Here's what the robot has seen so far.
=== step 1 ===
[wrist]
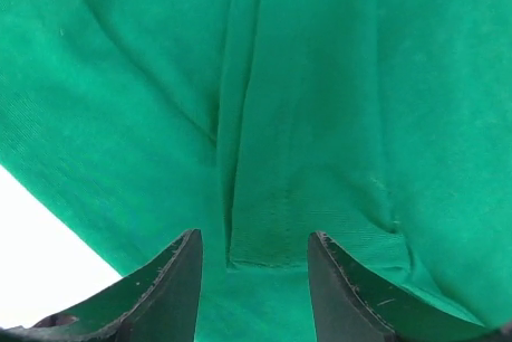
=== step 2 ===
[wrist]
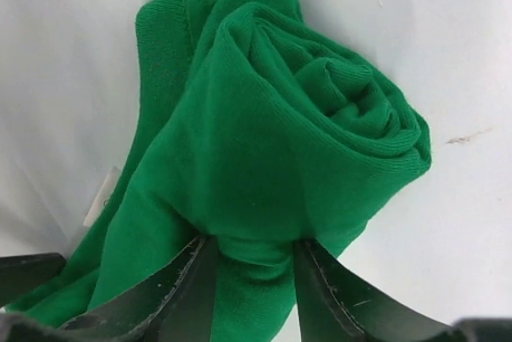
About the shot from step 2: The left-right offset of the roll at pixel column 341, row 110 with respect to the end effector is 26 mm to the right.
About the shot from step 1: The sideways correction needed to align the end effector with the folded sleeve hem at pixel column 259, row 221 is 2 mm to the right.
